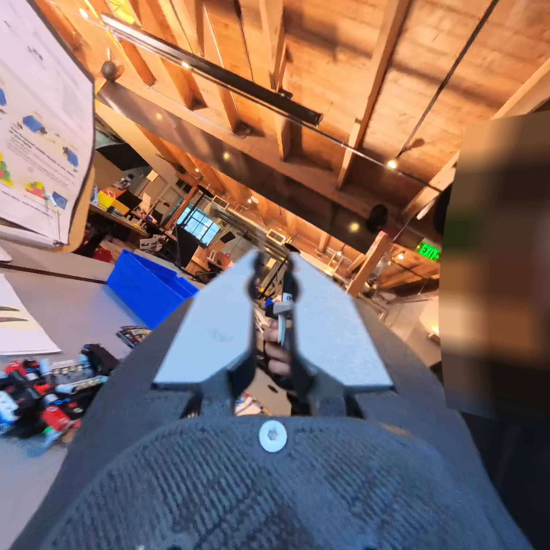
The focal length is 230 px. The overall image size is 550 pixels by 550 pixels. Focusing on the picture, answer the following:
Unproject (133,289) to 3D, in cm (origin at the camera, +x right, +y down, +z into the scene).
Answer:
(-35.3, 3.5, 57.5)

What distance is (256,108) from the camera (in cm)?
409.3

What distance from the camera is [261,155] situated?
4.682 metres

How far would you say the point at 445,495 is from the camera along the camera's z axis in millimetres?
42

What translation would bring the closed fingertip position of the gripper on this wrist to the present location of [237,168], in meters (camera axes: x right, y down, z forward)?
(-0.779, -2.193, 4.623)

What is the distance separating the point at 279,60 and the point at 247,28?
1.960 feet

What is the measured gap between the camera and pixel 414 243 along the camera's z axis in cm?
400.5

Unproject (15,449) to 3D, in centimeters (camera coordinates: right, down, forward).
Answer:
(-20.9, 14.1, 18.6)

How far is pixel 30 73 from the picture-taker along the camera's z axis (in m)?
0.403

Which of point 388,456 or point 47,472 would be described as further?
point 47,472

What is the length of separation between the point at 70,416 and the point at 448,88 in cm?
334.5

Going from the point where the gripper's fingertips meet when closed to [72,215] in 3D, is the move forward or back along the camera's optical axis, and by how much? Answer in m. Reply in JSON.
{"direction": "forward", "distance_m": 0.332}

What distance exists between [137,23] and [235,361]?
18.384 ft

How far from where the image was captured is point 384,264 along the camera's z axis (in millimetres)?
4727

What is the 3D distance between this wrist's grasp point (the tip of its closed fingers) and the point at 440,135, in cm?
352.0

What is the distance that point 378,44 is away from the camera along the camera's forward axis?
2.002m

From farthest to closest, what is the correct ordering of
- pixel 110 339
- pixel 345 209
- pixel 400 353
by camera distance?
pixel 345 209 → pixel 110 339 → pixel 400 353

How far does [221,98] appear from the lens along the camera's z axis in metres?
4.057

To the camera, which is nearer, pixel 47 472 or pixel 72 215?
pixel 47 472

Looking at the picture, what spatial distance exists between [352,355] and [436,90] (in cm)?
329.9

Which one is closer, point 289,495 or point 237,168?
point 289,495

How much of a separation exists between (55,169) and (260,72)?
13.097 ft

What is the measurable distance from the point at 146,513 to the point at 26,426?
25.9 cm

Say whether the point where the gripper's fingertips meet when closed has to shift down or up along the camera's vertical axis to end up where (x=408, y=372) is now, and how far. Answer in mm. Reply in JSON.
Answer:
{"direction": "down", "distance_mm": 43}

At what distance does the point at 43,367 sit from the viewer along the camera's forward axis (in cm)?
22.7

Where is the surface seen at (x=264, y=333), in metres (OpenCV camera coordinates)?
(-0.017, 0.093, 0.366)

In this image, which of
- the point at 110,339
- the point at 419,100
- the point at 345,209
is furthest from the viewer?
the point at 345,209
